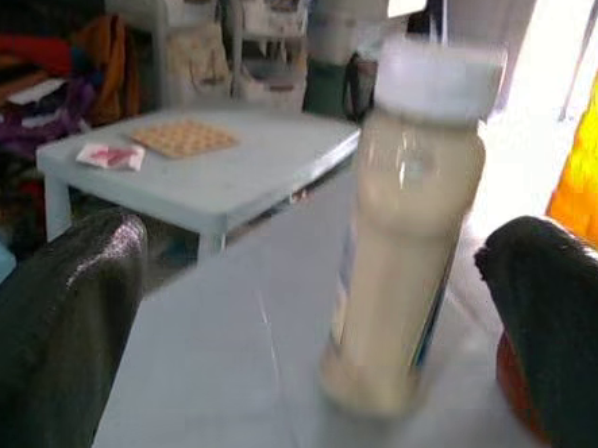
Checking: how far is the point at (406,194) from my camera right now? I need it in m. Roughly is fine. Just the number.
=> 0.18
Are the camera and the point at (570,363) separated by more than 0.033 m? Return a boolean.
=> true
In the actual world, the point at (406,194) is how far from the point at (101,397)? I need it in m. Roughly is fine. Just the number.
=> 0.13
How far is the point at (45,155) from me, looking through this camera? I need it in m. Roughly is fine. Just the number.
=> 1.10
